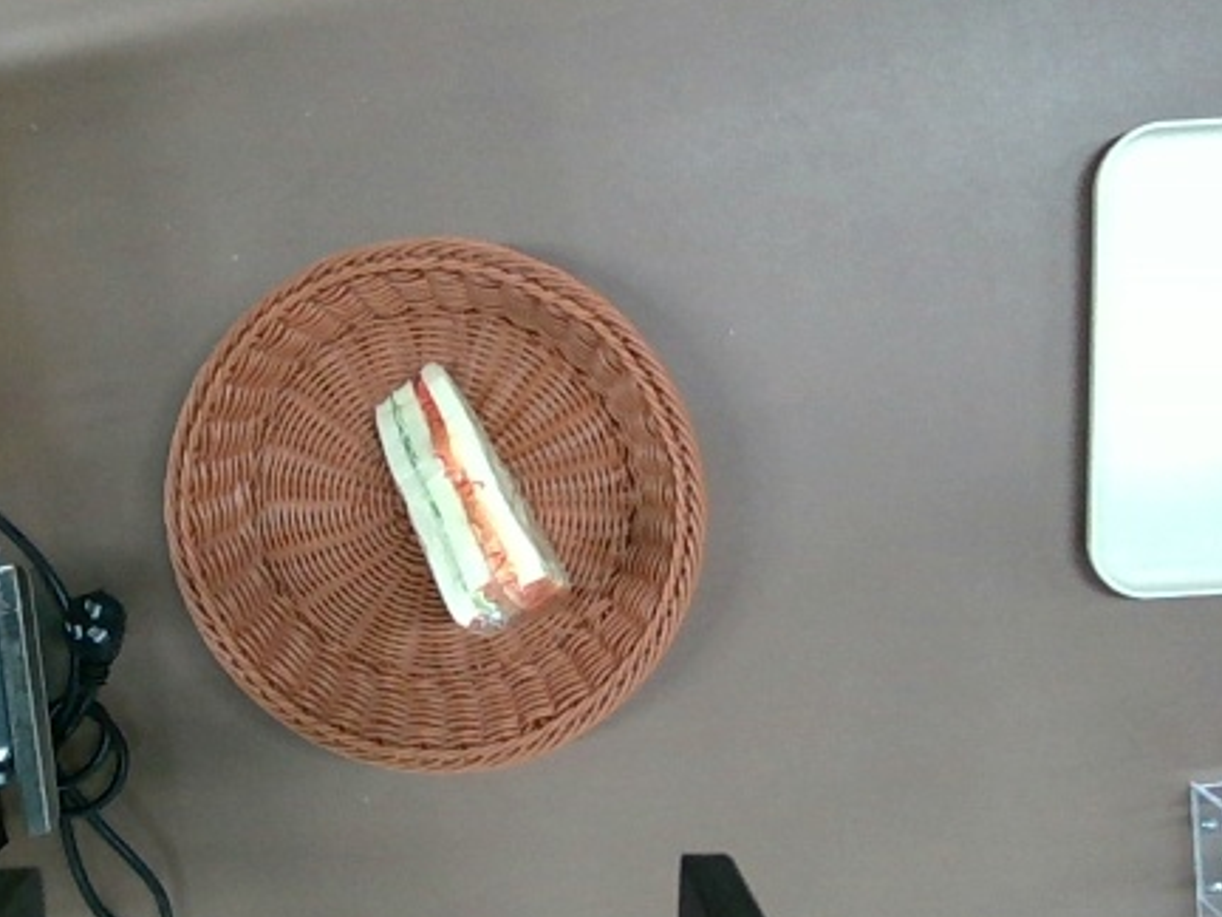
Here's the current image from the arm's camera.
Looking at the round reddish-brown wicker basket located at x=284, y=513 and the sandwich, the one that is larger in real life is the round reddish-brown wicker basket.
Since the sandwich won't move, the round reddish-brown wicker basket located at x=284, y=513 must go to the right in the image to meet it.
